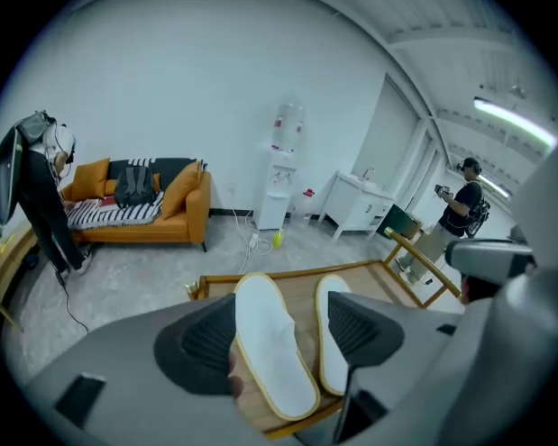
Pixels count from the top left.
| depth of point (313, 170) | 1600mm |
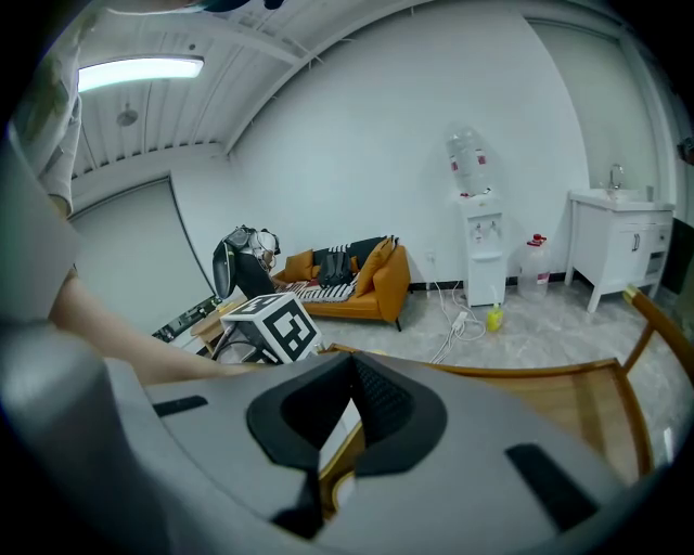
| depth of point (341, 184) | 1530mm |
